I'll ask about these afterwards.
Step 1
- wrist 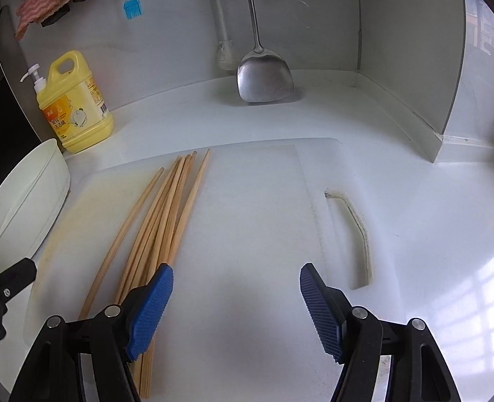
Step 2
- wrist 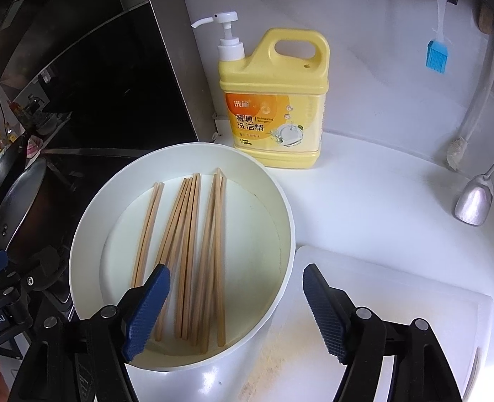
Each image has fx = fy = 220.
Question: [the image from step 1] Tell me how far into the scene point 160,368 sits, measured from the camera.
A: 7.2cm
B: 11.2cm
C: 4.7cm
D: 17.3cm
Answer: B

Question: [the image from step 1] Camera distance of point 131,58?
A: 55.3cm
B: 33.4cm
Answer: B

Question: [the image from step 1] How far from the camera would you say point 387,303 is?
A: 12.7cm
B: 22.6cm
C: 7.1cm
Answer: A

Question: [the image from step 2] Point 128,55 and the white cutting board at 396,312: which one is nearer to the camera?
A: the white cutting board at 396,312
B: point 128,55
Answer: A

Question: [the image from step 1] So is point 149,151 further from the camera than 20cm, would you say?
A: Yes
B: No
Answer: A

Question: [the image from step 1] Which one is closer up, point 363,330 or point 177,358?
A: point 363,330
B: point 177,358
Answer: A

